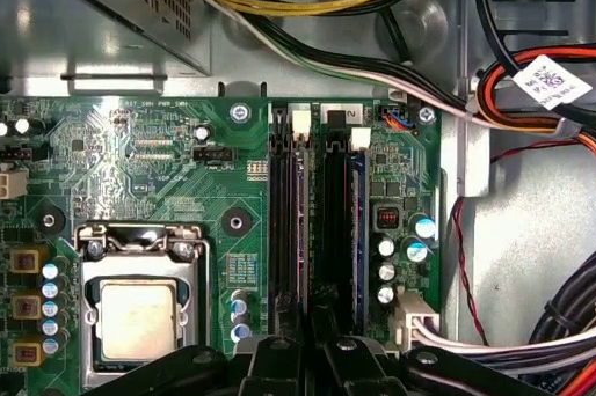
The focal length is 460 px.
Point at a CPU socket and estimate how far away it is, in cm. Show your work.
Position in the image: (144, 277)
Edge pixels: (81, 306), (209, 299)
Span in pixels = √((209 - 81)² + (306 - 299)²) = 128 px
Real span ≈ 4.9 cm
Distance = focal length · real span / span in pixels = 460 · 4.9 / 128 = 17.6 cm
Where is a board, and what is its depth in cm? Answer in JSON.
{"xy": [103, 159], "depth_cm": 18.2}
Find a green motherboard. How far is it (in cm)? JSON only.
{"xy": [41, 197], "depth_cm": 18.2}
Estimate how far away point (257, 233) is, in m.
0.180
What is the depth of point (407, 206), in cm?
17.7
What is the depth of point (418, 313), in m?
0.159
